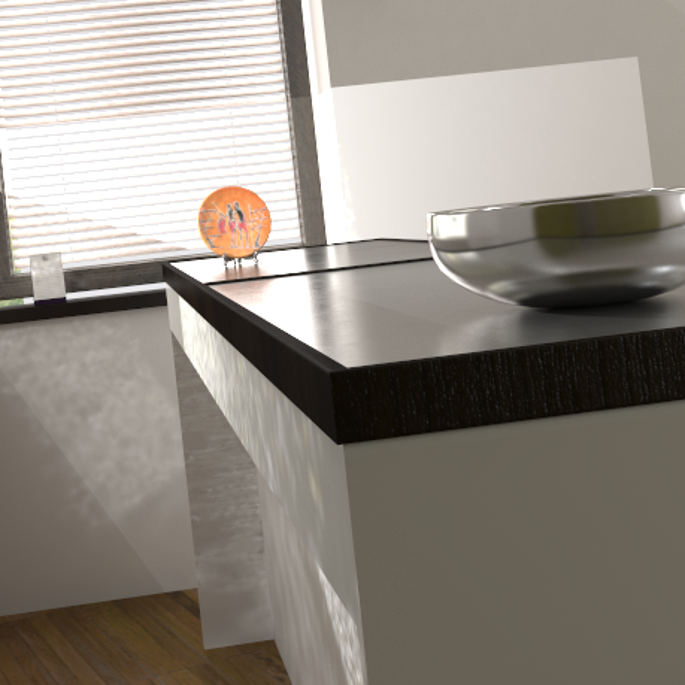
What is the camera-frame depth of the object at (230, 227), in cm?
323.3
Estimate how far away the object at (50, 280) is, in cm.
446.8
